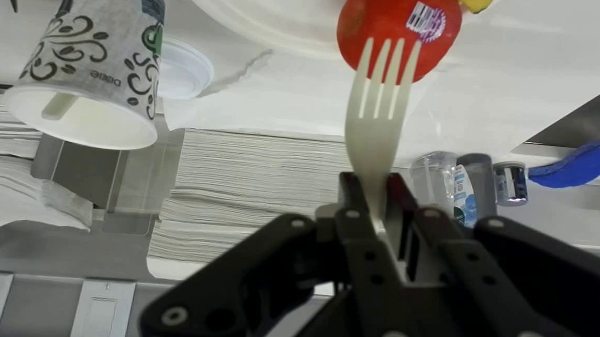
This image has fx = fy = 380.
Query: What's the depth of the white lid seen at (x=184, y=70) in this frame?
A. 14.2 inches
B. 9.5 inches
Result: A.
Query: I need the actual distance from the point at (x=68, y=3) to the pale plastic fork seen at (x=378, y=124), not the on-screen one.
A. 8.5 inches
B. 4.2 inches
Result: A.
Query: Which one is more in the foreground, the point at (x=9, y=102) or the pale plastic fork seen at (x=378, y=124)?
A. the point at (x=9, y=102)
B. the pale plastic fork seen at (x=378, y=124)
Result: B.
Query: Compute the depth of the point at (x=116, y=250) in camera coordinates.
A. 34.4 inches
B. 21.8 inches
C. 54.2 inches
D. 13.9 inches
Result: B.
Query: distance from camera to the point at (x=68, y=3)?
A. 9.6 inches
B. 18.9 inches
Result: A.
